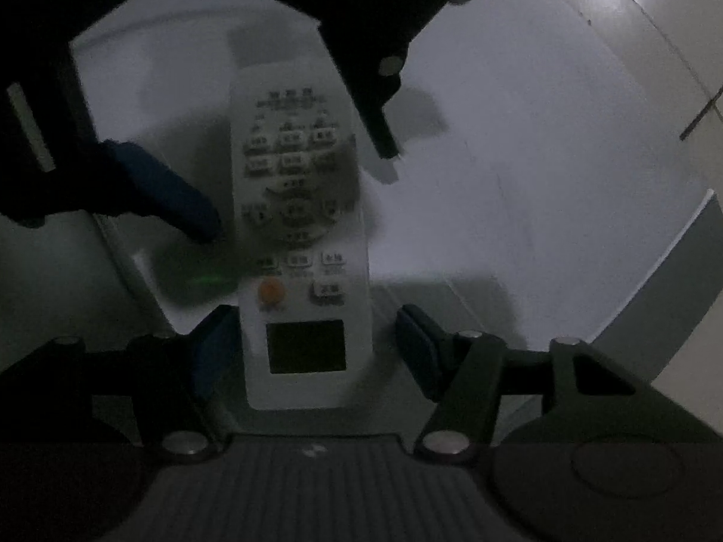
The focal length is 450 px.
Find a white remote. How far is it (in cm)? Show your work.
Position in the image: (302, 237)
Endpoints: (236, 239), (364, 231)
Span in pixels = sqrt((364 - 236)^2 + (239 - 231)^2) = 128 px
Actual span: about 4.0 cm
Depth = focal length * actual span / span in pixels = 450 * 4.0 / 128 = 14.1 cm
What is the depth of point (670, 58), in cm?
21.8
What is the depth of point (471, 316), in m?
0.186
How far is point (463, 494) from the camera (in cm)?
4.6
